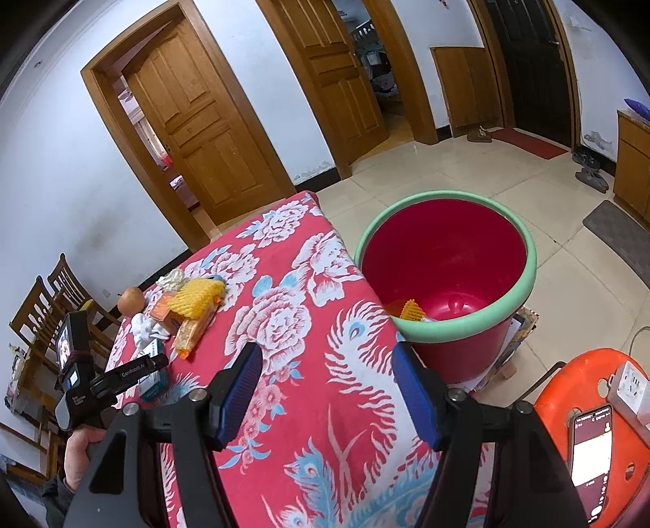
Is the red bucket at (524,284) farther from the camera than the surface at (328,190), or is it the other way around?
The surface at (328,190) is further away.
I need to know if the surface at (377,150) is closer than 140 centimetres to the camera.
no
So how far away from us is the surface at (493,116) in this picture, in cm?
Close to 163.3 centimetres.
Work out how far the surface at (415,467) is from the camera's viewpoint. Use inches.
Roughly 4.9 inches from the viewpoint.
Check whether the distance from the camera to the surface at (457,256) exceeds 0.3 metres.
yes
